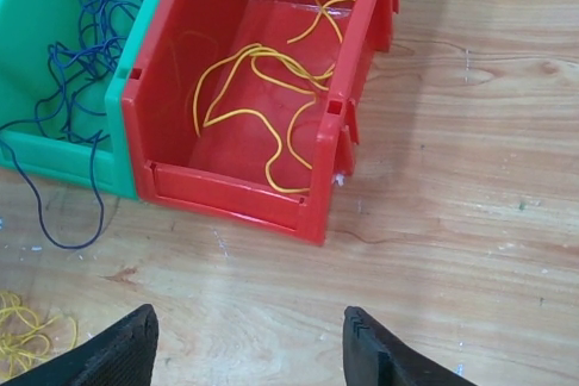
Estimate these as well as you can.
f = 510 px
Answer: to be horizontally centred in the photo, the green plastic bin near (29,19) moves right.
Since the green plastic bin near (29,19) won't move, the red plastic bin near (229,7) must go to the left in the image to meet it.
